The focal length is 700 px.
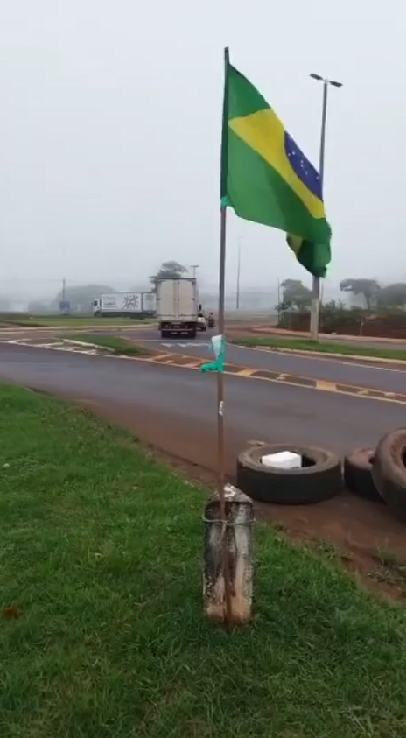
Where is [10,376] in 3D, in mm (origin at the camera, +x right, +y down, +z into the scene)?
(-4196, 172, 15367)

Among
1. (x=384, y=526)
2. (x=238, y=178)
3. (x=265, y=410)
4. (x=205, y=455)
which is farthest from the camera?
(x=265, y=410)

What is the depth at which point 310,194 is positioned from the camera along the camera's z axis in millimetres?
3522

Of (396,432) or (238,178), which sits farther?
(396,432)

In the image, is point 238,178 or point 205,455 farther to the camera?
point 205,455

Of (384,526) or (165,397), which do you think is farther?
(165,397)

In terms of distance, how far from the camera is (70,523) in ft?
15.7

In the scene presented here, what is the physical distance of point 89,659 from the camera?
3076mm

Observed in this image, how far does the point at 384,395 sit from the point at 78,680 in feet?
35.5

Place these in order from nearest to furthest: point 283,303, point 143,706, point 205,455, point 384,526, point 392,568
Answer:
point 143,706 → point 392,568 → point 384,526 → point 205,455 → point 283,303

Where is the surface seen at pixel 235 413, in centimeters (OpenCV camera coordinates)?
(49, 67, 1059)

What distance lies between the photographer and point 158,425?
9394 millimetres

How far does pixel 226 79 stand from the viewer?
3.28m

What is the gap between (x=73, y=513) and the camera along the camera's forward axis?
16.5ft

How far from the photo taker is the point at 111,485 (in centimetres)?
575

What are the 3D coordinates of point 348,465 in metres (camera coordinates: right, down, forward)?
(1.28, 0.84, 6.18)

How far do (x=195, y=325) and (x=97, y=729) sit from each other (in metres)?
33.4

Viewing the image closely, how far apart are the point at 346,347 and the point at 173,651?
23.4 metres

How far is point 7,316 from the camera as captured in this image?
69882 mm

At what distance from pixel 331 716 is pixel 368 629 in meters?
0.69

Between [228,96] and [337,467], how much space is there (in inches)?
141

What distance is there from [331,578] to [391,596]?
0.37 meters

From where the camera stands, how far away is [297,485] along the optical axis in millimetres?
5668
